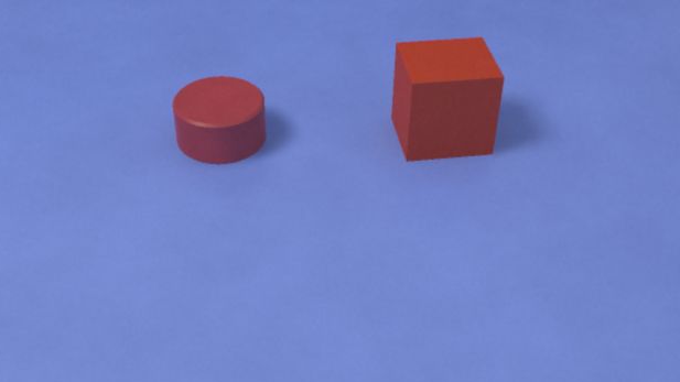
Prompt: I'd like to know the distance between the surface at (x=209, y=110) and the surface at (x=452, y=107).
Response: 12.4cm.

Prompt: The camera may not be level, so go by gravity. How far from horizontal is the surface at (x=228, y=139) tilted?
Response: 90 degrees.

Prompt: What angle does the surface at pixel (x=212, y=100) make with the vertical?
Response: 90 degrees.

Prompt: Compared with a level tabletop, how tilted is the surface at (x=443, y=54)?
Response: 0 degrees.

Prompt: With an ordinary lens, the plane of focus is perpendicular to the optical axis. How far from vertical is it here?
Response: 39 degrees.

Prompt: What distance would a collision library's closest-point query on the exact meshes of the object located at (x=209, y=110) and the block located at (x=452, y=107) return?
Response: 7.1cm.

